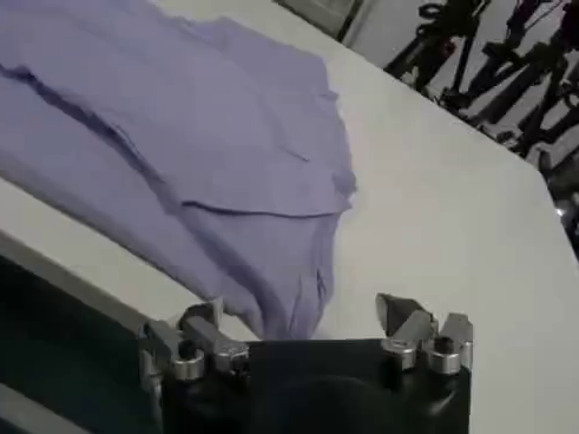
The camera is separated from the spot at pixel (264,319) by 25.1 centimetres.
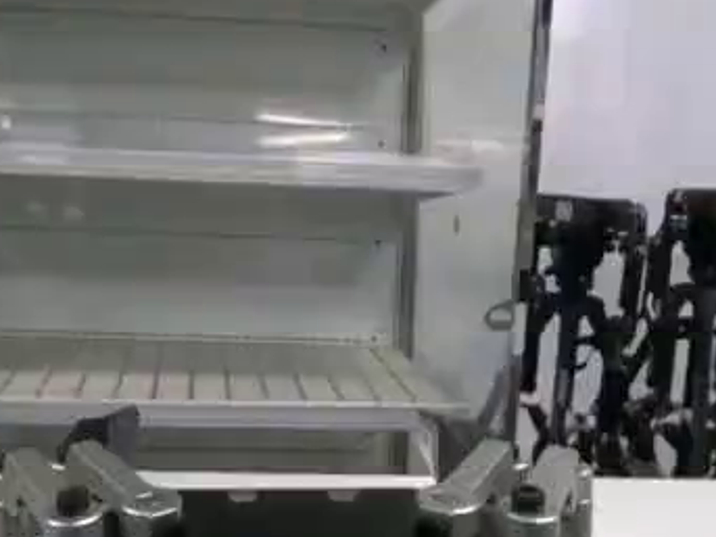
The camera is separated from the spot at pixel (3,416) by 93.6 centimetres.
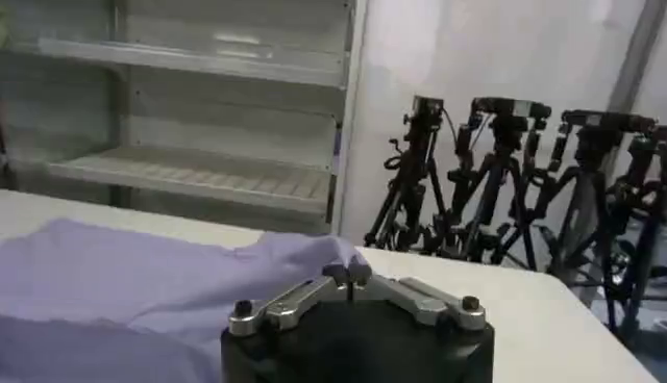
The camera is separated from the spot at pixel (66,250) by 50.3 centimetres.
